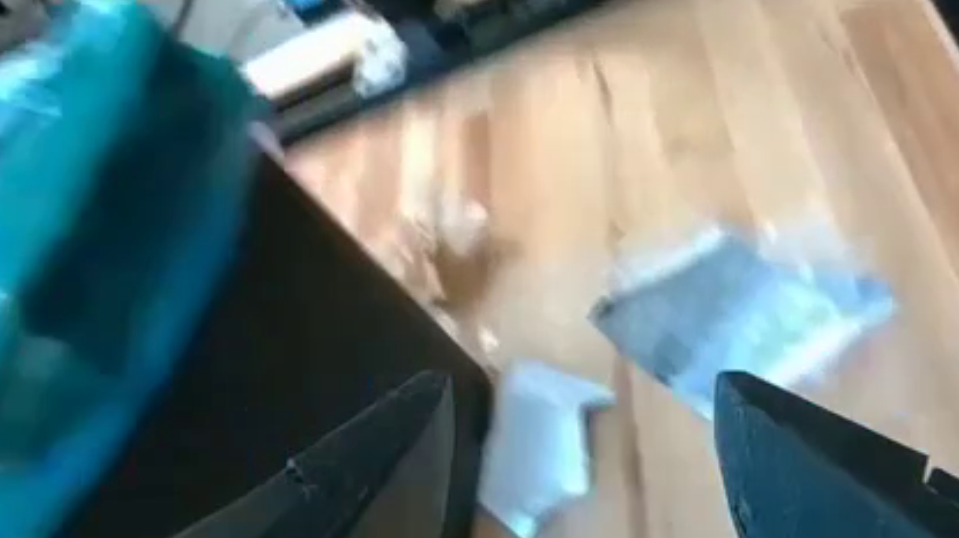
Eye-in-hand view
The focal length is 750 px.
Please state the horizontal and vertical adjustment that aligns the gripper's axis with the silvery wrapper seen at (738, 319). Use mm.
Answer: 116 millimetres to the right, then 110 millimetres down
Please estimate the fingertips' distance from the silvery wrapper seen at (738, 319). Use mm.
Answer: 333 millimetres
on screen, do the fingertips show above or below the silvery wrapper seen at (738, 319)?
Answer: below
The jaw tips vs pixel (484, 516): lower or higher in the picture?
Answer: higher
